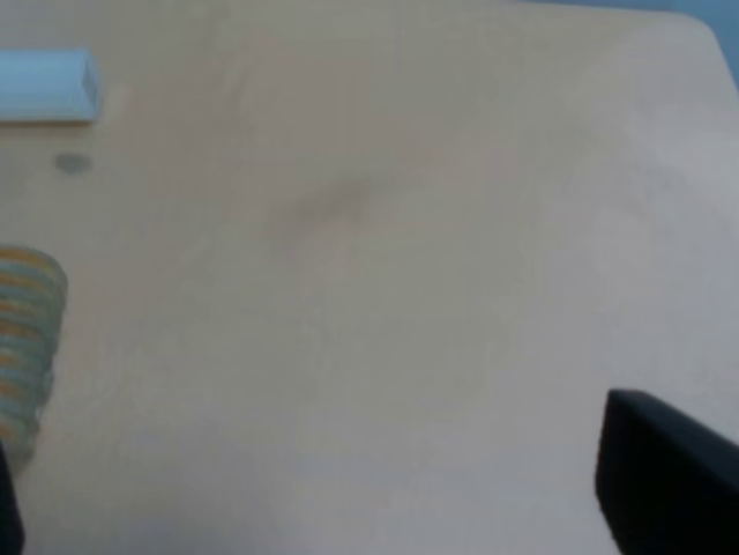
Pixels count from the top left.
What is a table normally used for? Putting things on.
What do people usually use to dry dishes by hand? A dish towel.
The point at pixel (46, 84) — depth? About 337 mm.
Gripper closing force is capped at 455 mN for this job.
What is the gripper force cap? 455 mN
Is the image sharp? No, it's blurry.
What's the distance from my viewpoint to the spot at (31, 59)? About 338 mm.
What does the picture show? A mostly bare, pale tabletop with a light blue object and a ribbed green-and-orange object at the left edge, and dark gripper parts in the lower corners.
